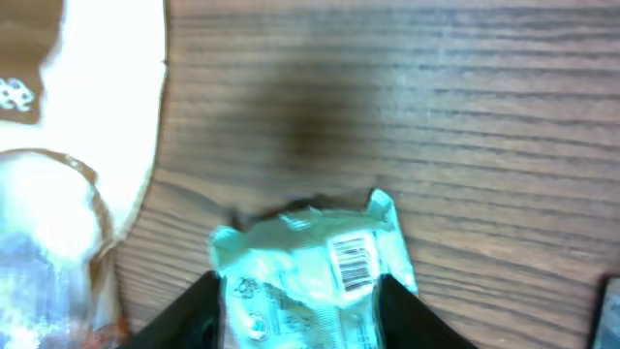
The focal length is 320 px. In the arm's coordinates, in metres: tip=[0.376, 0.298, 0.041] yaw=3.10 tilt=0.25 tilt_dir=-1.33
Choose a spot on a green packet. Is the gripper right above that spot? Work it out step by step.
Green packet: at (302, 266)
Where the gripper would land: (309, 270)
Offset right in the image: about -0.002 m
Offset up in the image: about 0.002 m
Image right, in the arm's axes = (cos(yaw), sin(yaw)) = (cos(3.10), sin(3.10)) = (-0.999, 0.042)
Image up, in the arm's axes = (-sin(yaw), cos(yaw)) = (-0.042, -0.999)
Move = offset right * image right + offset up * image up = -0.002 * (-0.999, 0.042) + 0.002 * (-0.042, -0.999) = (0.002, -0.002) m
Target = tip + move = (0.376, 0.298) + (0.002, -0.002) = (0.378, 0.296) m
Length of the move = sqrt(0.002^2 + (-0.002)^2) = 0.003 m
Lined up (within 0.02 m)? 0.003 < 0.02, so yes
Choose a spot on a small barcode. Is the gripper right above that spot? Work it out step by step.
Small barcode: at (352, 252)
Where the gripper would land: (309, 270)
Offset right in the image: about 0.014 m
Offset up in the image: about 0.006 m
Image right, in the arm's axes = (cos(yaw), sin(yaw)) = (cos(3.10), sin(3.10)) = (-0.999, 0.042)
Image up, in the arm's axes = (-sin(yaw), cos(yaw)) = (-0.042, -0.999)
Move = offset right * image right + offset up * image up = 0.014 * (-0.999, 0.042) + 0.006 * (-0.042, -0.999) = (-0.014, -0.005) m
Target = tip + move = (0.376, 0.298) + (-0.014, -0.005) = (0.362, 0.293) m
Length of the move = sqrt((-0.014)^2 + (-0.005)^2) = 0.015 m
Lined up (within 0.02 m)? 0.015 < 0.02, so yes
